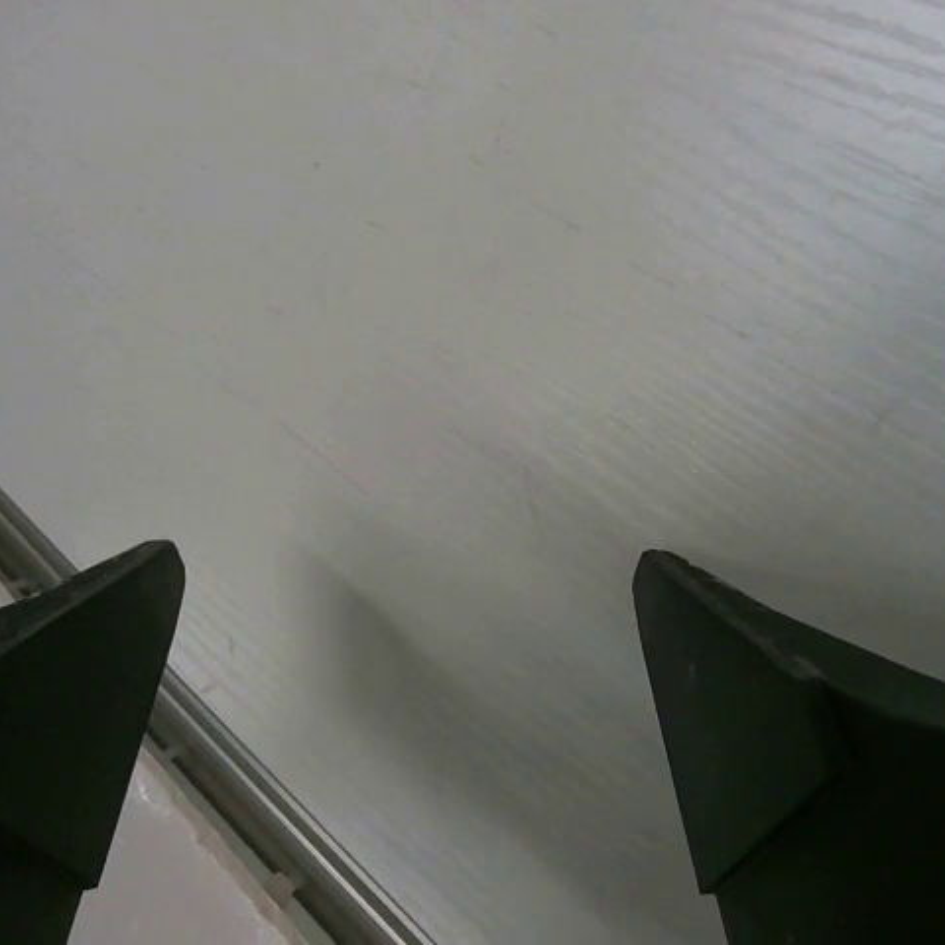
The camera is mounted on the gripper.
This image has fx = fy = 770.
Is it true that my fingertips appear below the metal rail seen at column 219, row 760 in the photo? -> nope
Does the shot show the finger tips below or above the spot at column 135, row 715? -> above
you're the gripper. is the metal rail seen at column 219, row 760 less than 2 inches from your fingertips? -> nope
